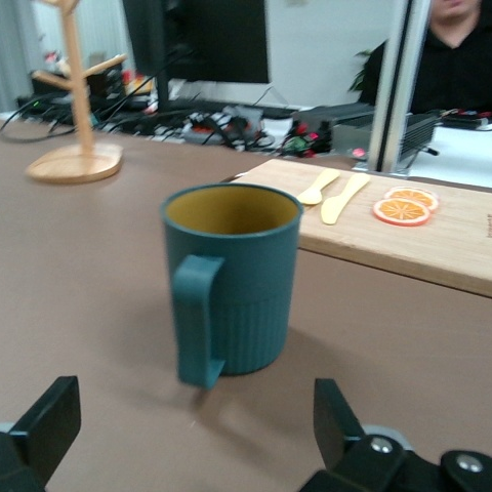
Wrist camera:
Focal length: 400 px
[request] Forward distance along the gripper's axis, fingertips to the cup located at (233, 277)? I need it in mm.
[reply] 43 mm
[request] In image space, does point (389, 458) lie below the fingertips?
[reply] yes
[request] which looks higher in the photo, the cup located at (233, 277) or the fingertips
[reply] the cup located at (233, 277)
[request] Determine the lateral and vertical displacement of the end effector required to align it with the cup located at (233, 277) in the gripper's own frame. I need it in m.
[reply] 0.016 m to the right, then 0.045 m up
